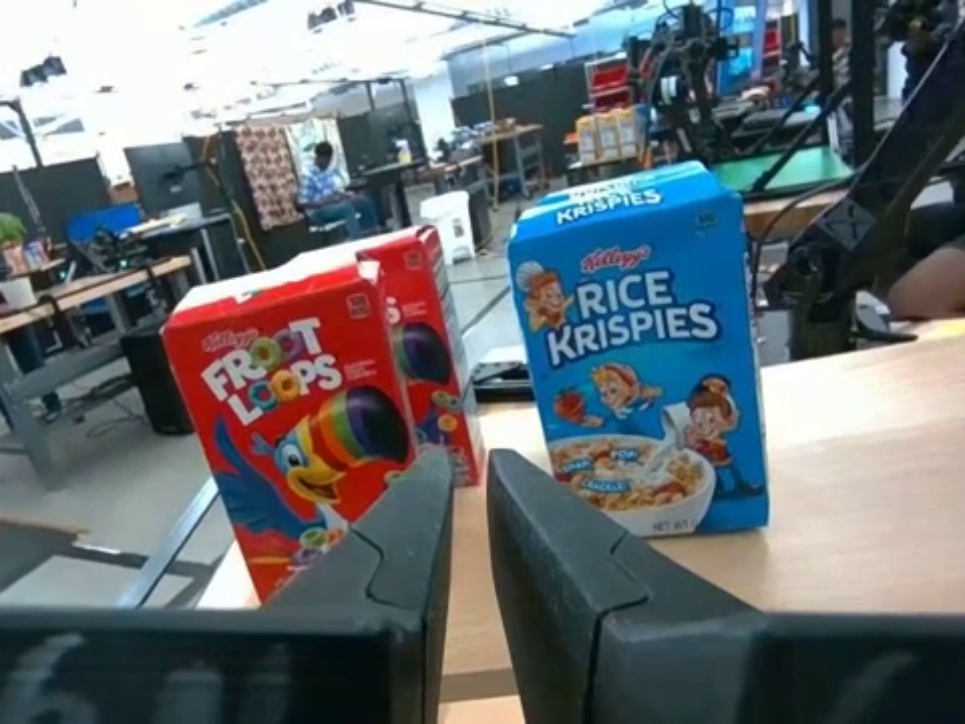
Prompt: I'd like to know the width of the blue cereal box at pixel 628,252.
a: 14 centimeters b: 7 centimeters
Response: b

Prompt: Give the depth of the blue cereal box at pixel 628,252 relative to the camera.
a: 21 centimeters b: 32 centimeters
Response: a

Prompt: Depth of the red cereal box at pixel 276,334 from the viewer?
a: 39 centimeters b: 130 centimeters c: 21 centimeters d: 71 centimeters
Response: c

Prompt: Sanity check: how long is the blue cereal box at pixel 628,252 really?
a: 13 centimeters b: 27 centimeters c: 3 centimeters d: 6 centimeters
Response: a

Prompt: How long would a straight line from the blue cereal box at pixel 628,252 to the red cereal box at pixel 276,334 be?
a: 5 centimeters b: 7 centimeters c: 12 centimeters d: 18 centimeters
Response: c

